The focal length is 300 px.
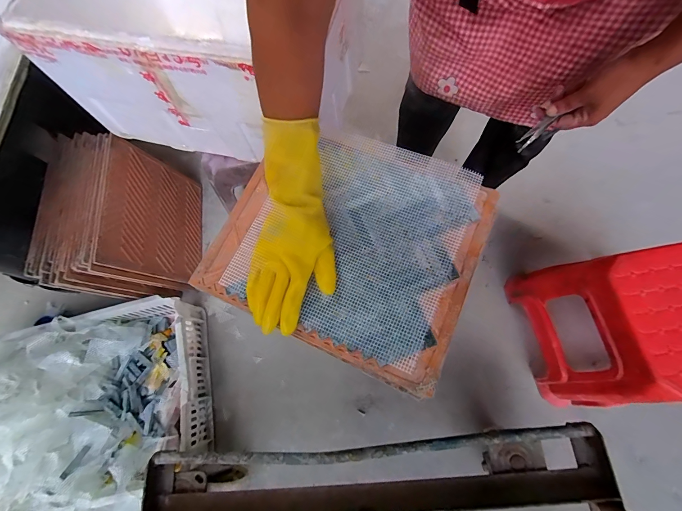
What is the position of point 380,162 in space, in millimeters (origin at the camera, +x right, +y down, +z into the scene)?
(60, -141, 459)

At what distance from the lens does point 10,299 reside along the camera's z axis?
88.5cm

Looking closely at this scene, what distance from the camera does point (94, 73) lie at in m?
0.496

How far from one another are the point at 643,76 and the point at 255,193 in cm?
50.7

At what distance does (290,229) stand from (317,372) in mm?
513

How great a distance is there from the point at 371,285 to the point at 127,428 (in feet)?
2.175

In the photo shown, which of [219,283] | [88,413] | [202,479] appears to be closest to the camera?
[219,283]

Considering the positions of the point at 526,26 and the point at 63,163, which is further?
the point at 63,163

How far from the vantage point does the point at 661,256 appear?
50.8cm

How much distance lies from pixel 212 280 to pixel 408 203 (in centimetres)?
29.8

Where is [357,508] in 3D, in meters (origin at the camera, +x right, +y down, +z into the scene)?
(0.030, 0.443, 0.526)

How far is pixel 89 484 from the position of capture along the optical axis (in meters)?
0.597

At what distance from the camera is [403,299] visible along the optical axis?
1.297ft

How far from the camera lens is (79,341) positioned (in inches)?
27.79

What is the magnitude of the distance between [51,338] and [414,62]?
961 mm

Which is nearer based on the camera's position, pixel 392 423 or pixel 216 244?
pixel 216 244

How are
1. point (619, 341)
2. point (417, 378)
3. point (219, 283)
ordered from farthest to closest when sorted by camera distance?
1. point (619, 341)
2. point (219, 283)
3. point (417, 378)

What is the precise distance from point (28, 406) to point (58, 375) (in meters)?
0.065

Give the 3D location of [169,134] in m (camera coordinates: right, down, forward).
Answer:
(-0.357, -0.252, 0.628)

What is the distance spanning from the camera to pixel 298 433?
28.28 inches

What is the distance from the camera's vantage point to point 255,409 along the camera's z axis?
742 mm

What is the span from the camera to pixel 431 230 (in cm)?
42.4

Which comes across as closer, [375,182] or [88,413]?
[375,182]
